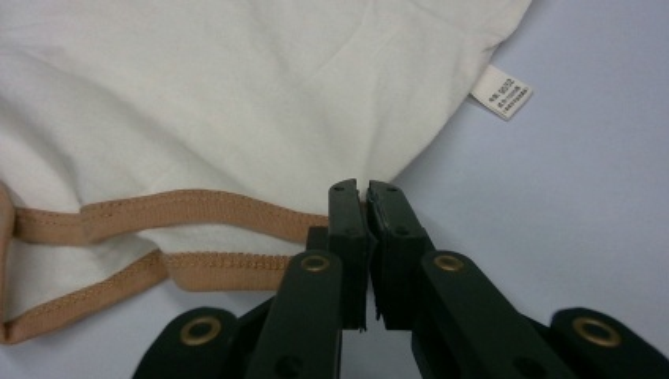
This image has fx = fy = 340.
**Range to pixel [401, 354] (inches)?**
~4.0 inches

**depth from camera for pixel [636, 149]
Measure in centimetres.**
~12.7 centimetres

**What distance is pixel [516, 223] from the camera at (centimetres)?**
~11.8 centimetres

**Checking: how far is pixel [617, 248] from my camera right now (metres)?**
~0.112 metres

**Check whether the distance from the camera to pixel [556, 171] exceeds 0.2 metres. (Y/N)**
N

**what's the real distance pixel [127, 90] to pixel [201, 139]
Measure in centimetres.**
~5.1 centimetres

